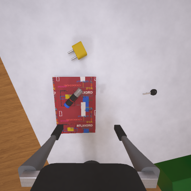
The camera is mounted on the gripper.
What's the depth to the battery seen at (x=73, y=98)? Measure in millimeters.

About 241 mm from the camera.

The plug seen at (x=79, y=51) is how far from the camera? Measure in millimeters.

That's 234 mm.

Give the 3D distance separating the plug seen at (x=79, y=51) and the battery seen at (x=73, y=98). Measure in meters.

The distance is about 0.13 m.

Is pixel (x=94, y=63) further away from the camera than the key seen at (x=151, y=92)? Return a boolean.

false

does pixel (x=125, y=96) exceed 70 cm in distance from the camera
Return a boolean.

false

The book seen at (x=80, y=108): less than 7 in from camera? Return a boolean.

false

